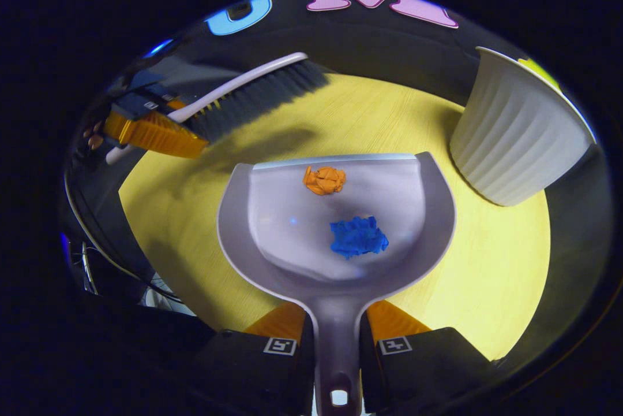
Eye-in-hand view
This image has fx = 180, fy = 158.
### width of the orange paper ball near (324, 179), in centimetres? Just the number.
4.0

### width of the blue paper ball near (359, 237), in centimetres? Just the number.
4.4

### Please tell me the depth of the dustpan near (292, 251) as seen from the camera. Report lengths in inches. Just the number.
6.4

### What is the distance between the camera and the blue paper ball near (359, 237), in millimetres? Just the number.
153

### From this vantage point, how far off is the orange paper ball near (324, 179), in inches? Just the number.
6.7

